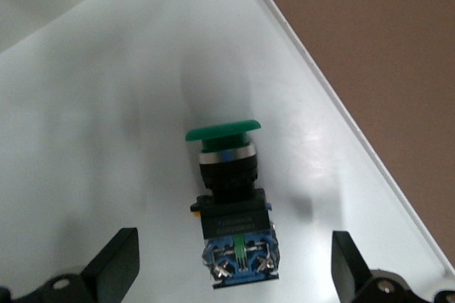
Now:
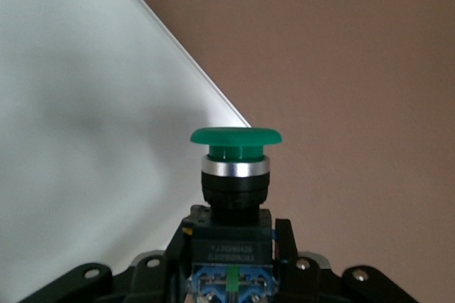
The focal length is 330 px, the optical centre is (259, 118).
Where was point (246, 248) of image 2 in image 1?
moved
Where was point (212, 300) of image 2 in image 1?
moved
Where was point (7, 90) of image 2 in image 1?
[137, 163]
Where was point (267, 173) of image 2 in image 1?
moved
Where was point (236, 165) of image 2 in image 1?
moved
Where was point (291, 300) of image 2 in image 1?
on the gripper
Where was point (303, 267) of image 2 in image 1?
on the gripper
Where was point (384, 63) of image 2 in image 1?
out of view
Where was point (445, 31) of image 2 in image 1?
out of view
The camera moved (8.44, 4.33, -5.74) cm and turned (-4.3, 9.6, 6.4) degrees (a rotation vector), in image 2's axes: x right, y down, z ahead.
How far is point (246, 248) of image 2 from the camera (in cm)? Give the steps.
In image 1: it moved, so can't triangulate
Estimated depth ≈ 13.5 cm
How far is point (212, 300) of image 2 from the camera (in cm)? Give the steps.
In image 1: it moved, so can't triangulate
Estimated depth ≈ 13.4 cm
